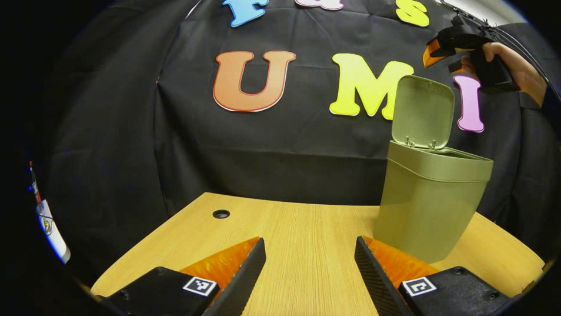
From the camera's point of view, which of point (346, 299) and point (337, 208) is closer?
point (346, 299)

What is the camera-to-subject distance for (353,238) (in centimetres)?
40.8

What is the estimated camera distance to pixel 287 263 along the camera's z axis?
1.076 ft

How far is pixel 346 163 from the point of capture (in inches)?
24.70

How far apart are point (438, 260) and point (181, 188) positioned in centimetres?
89.3

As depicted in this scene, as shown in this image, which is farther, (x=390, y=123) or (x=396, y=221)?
(x=390, y=123)

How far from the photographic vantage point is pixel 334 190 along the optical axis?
2.107 ft

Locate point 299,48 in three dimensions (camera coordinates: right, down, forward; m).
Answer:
(0.050, -0.472, 0.602)

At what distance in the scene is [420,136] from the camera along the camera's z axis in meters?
0.358

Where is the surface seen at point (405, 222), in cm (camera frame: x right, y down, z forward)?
(21.8, 13.0, 26.3)

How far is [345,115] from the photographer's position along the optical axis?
613mm

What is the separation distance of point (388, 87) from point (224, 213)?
765mm

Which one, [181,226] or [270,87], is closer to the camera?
[181,226]

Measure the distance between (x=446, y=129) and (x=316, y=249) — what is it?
0.470 meters

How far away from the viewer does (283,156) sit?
641mm

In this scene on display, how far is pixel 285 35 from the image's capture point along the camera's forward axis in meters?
0.599

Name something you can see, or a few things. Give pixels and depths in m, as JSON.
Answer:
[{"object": "counter", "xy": [304, 226], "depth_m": 0.472}]

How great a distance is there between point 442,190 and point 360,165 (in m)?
0.419
